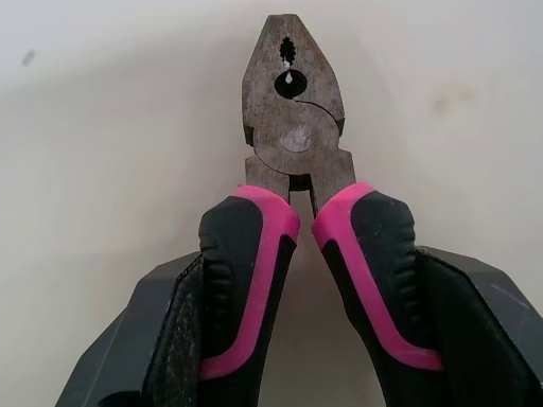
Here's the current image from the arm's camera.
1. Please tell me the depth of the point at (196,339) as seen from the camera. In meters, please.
0.073 meters
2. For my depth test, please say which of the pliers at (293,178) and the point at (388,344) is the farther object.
the pliers at (293,178)
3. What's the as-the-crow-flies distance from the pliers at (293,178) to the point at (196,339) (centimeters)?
4.4 centimeters
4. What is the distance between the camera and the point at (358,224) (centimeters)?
8.4 centimeters
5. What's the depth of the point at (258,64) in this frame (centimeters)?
11.2 centimeters
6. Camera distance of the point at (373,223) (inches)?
3.3 inches
